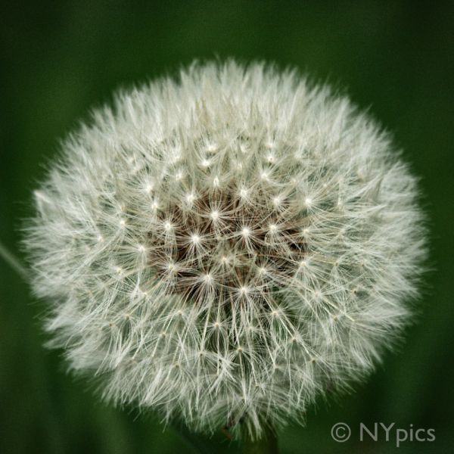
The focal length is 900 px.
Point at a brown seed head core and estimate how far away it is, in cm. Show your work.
Position in the image: (227, 245)
Edge pixels: (150, 253), (303, 237)
Size in pixels = sqrt((303 - 150)^2 + (253 - 237)^2) = 154 px
Physical size ≈ 1.7 cm
Depth = focal length * physical size / size in pixels = 900 * 1.7 / 154 = 9.9 cm
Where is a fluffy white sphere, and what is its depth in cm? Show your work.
Position in the image: (228, 246)
Edge pixels: (34, 270), (421, 222)
Size in pixels = sqrt((421 - 34)^2 + (270 - 222)^2) = 390 px
Physical size ≈ 4.4 cm
Depth = focal length * physical size / size in pixels = 900 * 4.4 / 390 = 10.2 cm
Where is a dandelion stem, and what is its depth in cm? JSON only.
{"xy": [259, 443], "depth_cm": 10.3}
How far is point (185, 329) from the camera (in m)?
0.097
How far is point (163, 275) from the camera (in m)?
0.098
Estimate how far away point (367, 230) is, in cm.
10.2
